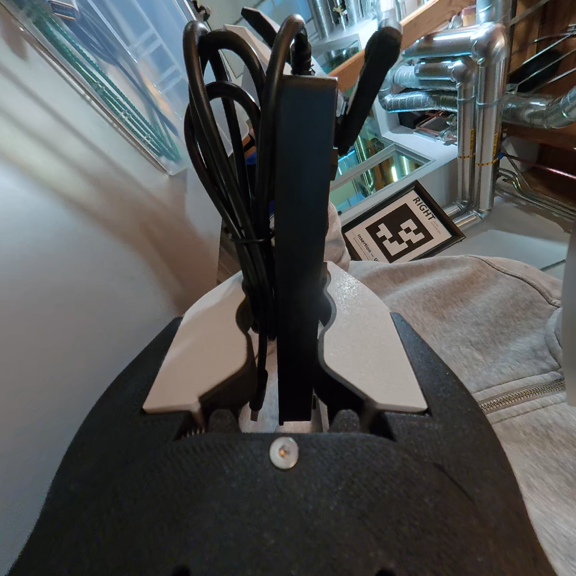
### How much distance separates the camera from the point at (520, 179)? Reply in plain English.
Depth: 254.2 cm.

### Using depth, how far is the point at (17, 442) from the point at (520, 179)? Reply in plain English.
I'd say 372.6 cm.

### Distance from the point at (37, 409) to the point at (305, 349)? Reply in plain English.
Straight line: 10.3 cm.

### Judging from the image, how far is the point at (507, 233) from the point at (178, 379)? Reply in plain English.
roughly 342.0 cm

